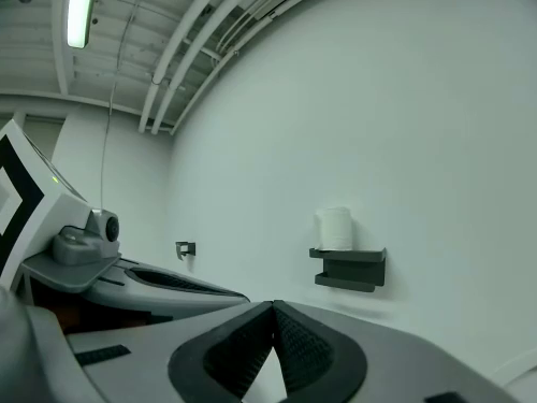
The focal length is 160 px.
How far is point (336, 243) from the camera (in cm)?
36.1
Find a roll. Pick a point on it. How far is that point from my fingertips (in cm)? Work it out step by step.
Where the fingertips would meet: at (263, 297), depth ≈ 10.7 cm
Roll: at (335, 228), depth ≈ 36.7 cm
Forward = object depth - fingertip depth = 36.7 - 10.7 = 26.0 cm
Right of the fingertips ≈ 15.4 cm
Down from the fingertips ≈ -3.7 cm
Total distance = √(forward² + right² + down²) = √(26.0² + 15.4² + (-3.7)²) = 30.4 cm
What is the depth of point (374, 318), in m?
0.35
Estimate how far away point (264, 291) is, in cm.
63.0
